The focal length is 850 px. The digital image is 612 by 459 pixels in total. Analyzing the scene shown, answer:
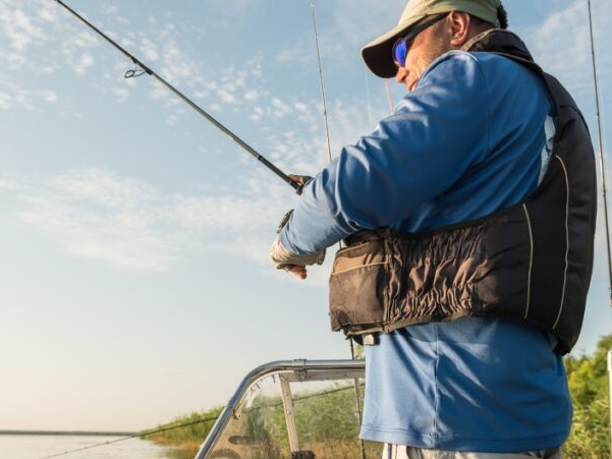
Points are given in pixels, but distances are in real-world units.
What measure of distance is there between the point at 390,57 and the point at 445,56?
0.47 metres

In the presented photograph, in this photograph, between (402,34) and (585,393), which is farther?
(585,393)

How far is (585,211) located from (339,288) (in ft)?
1.93

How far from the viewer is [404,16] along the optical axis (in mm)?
2173

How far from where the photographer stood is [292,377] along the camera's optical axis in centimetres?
344

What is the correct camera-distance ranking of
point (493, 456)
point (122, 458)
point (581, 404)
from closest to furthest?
point (493, 456) → point (581, 404) → point (122, 458)

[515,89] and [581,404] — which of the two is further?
[581,404]

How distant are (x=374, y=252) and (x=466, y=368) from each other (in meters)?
0.35

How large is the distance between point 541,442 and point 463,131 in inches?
26.2

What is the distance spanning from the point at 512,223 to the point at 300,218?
48 cm

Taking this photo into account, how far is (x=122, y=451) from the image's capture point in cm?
3464

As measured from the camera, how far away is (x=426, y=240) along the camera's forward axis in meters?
1.87

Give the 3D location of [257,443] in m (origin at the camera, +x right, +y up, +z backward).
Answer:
(-0.20, -0.87, -3.44)

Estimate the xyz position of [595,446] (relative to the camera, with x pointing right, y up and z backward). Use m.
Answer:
(3.15, -2.36, -9.25)

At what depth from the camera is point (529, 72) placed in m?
1.91

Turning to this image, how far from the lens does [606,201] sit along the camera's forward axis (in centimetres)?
461

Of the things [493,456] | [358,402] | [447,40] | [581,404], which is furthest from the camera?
[581,404]

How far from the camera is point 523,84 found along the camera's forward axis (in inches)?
73.4

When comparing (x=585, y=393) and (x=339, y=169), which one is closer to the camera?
(x=339, y=169)

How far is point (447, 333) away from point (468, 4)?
840mm

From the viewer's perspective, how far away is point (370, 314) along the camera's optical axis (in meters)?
1.92

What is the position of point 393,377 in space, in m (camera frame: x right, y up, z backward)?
(0.19, -0.32, -1.84)

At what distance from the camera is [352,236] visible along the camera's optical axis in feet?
6.69
